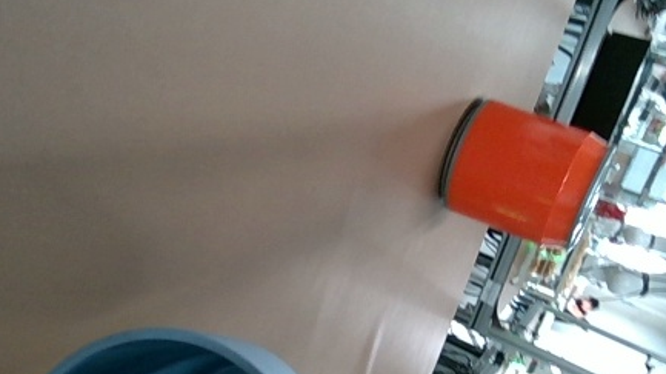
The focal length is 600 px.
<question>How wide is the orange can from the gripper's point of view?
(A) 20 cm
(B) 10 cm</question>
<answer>(A)</answer>
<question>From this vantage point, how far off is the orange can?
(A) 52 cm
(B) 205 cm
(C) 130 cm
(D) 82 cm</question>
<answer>(D)</answer>
